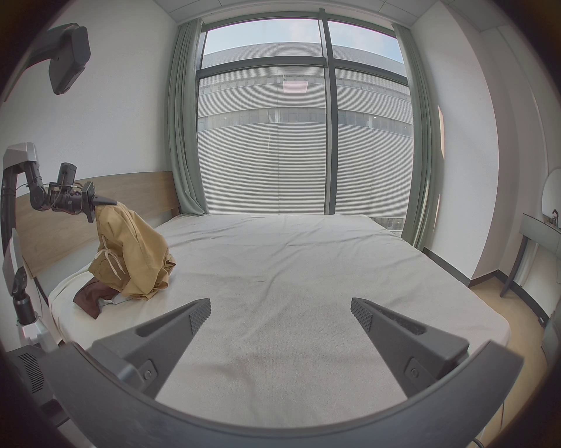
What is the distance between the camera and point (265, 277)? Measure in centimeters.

55.0 cm

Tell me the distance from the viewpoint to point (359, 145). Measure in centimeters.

128.5 cm

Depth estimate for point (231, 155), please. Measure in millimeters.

1454 mm

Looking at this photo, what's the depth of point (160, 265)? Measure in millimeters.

429 mm

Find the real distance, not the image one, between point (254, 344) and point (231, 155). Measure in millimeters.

1599 mm

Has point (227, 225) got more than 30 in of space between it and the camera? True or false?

true

